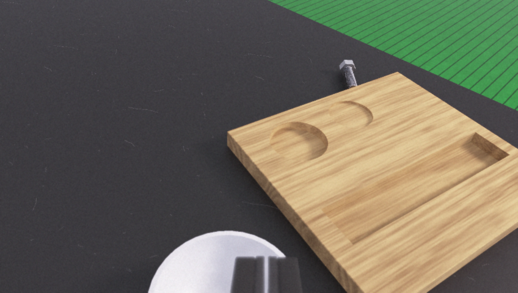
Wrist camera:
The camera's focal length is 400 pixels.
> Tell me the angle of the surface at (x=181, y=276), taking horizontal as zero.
56 deg
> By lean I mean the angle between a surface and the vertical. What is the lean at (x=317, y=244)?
0 deg
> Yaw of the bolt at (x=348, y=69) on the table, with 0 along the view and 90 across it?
1 deg
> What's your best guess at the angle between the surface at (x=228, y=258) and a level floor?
56 deg
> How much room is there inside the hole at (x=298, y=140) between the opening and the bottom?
0.9 centimeters
